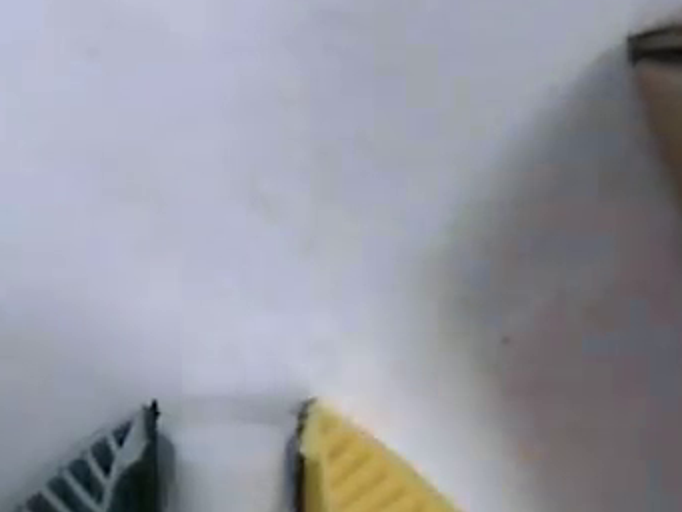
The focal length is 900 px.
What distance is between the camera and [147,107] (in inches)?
5.50

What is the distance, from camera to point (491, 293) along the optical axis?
148mm

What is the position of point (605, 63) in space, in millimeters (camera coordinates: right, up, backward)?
(39, 28, -141)

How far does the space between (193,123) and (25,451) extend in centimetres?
6.4

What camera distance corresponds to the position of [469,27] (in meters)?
0.14

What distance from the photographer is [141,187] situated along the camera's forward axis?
14.2cm

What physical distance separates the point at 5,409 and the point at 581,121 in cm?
10.5

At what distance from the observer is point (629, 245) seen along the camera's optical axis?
0.15 metres

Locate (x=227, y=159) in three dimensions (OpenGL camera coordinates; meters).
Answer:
(-0.018, 0.015, -0.142)

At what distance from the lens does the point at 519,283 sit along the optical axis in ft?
0.49

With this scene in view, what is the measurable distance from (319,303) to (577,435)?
1.92 inches

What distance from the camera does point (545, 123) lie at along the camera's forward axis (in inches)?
5.62

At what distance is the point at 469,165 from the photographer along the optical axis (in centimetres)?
14.4

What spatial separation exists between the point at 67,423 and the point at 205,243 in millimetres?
40

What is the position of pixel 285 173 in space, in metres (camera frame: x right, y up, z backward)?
(-0.009, 0.013, -0.143)

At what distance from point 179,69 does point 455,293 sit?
5.6 cm

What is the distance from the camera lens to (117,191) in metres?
0.14

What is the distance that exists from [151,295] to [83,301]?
0.01m
